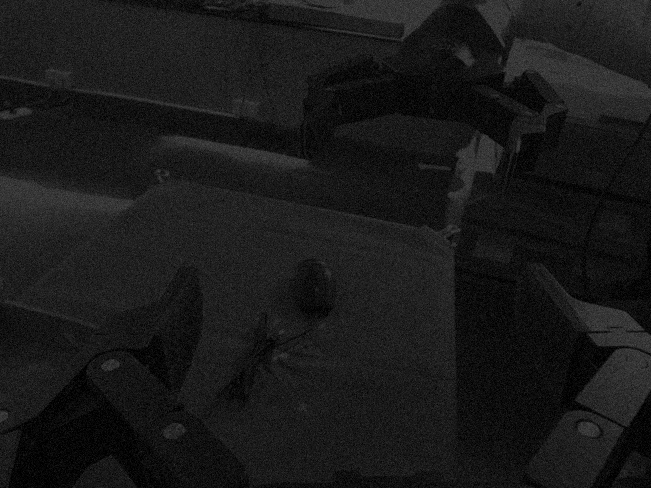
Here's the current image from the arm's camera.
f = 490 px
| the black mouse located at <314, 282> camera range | 2 ft |
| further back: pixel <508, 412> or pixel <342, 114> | pixel <508, 412> |
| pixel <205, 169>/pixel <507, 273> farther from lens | pixel <205, 169> |
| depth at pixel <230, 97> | 10 ft |
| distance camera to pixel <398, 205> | 9 ft |
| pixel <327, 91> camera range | 1 ft |
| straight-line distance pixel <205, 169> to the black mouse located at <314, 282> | 7 ft |
